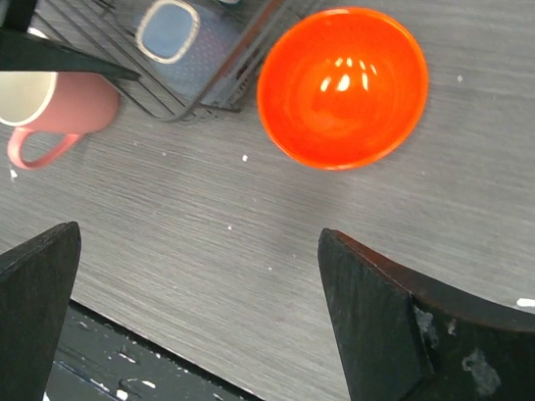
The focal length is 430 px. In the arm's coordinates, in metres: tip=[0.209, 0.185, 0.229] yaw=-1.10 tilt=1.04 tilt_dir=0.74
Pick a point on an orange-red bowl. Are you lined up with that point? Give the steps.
Orange-red bowl: pixel (341, 91)
Spot straight below the gripper: (312, 233)
Offset right in the image: about 0.029 m
Offset up in the image: about 0.104 m
Image right, in the arm's axes = (cos(yaw), sin(yaw)) = (cos(-1.10), sin(-1.10)) = (0.454, -0.891)
Image up, in the arm's axes = (-sin(yaw), cos(yaw)) = (0.891, 0.454)
Move = offset right * image right + offset up * image up = 0.029 * (0.454, -0.891) + 0.104 * (0.891, 0.454) = (0.106, 0.021) m
New position = tip + move = (0.209, 0.185) + (0.106, 0.021) = (0.315, 0.206) m
Length of the move = sqrt(0.106^2 + 0.021^2) = 0.108 m
Lined up (within 0.02 m)? 0.108 >= 0.02, so no
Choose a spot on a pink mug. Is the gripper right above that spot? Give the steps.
Pink mug: pixel (26, 98)
Spot straight below the gripper: (312, 233)
Offset right in the image: about -0.240 m
Offset up in the image: about 0.121 m
Image right, in the arm's axes = (cos(yaw), sin(yaw)) = (cos(-1.10), sin(-1.10)) = (0.454, -0.891)
Image up, in the arm's axes = (-sin(yaw), cos(yaw)) = (0.891, 0.454)
Move = offset right * image right + offset up * image up = -0.240 * (0.454, -0.891) + 0.121 * (0.891, 0.454) = (-0.001, 0.269) m
New position = tip + move = (0.209, 0.185) + (-0.001, 0.269) = (0.208, 0.454) m
Length of the move = sqrt((-0.001)^2 + 0.269^2) = 0.269 m
Lined up (within 0.02 m)? 0.269 >= 0.02, so no
